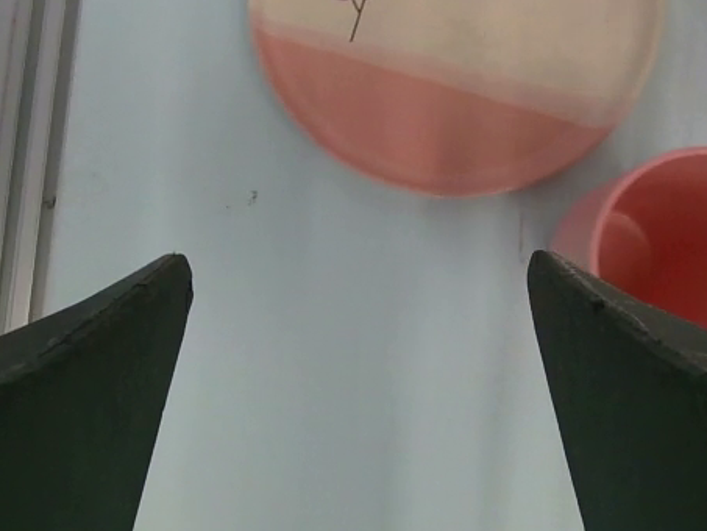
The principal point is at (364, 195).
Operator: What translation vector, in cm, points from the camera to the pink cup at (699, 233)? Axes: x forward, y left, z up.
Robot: (26.2, -14.5, -1.6)
